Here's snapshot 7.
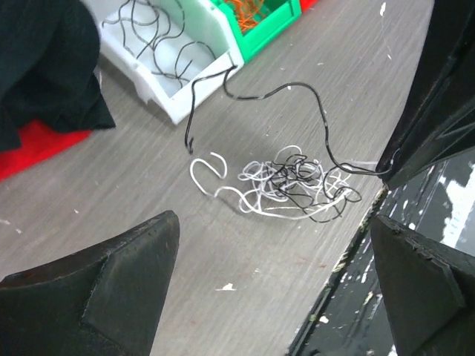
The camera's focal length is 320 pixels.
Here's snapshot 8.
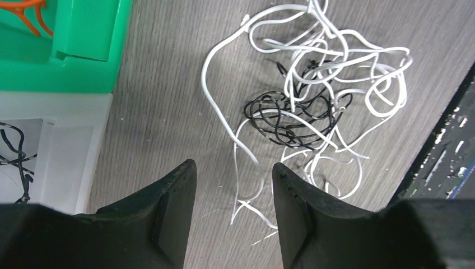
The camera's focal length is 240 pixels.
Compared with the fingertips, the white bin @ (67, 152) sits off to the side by 8 centimetres left.
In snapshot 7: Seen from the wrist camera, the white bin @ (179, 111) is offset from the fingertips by 11 centimetres left.
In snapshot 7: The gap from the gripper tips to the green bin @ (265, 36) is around 35 centimetres.
